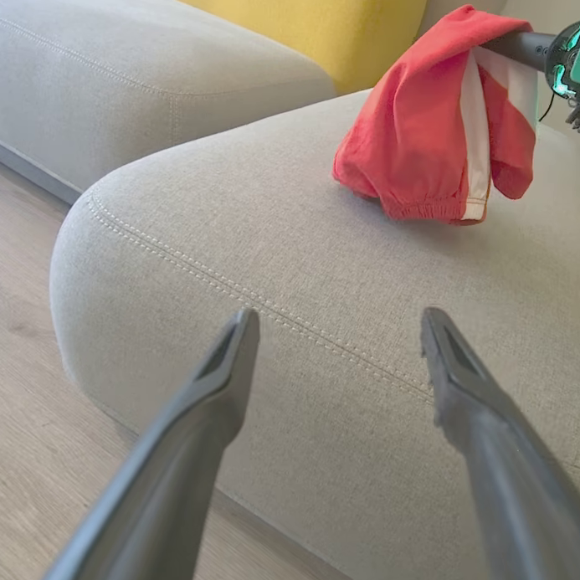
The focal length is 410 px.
width of the garment at column 440, row 139 in scene: 0.141 metres
farther from viewpoint the garment at column 440, row 139 vs the yellow back cushion: the yellow back cushion
